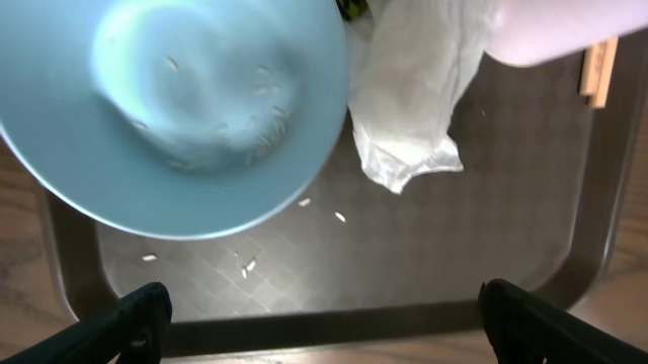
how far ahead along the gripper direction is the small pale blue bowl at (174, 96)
~8.5 centimetres

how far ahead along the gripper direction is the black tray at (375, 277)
~7.7 centimetres

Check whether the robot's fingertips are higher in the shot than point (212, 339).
Yes

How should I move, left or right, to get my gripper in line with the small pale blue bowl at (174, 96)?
Left

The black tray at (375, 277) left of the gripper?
No

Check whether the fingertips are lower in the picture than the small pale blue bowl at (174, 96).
Yes

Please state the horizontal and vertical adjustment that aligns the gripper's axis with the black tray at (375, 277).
2.9 centimetres right, 6.2 centimetres down

